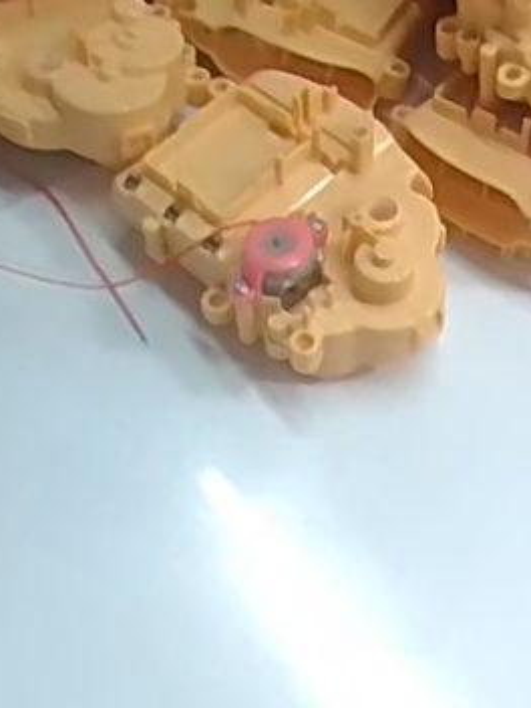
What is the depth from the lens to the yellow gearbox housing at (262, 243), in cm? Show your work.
Opposite edges: (199, 107), (408, 358)
Real span across the line of sight: about 9.4 cm
Span in the image = sqrt((408 - 199)^2 + (358 - 107)^2) = 327 px
Focal length: about 1120 px
Depth = focal length * real span / span in the image = 1120 * 9.4 / 327 = 32.2 cm
